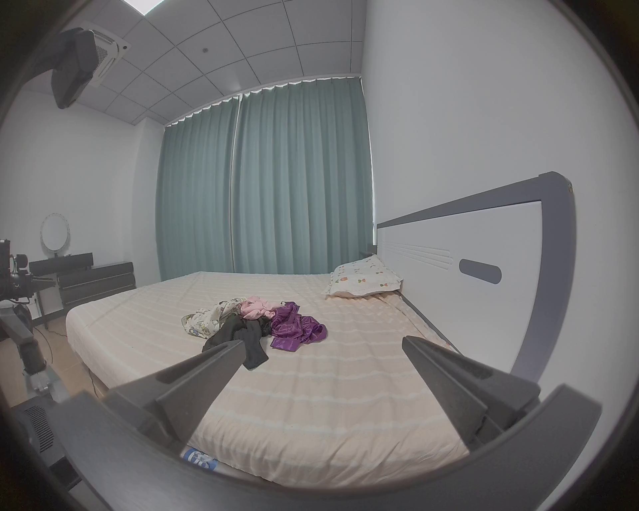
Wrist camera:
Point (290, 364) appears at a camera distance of 17.2 inches.
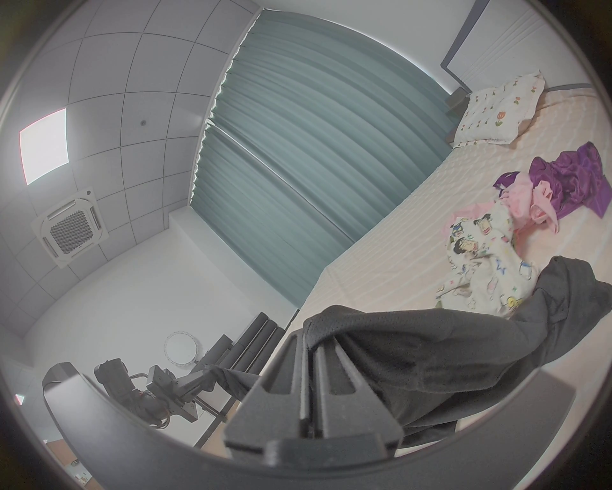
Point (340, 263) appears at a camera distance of 52.2 inches.
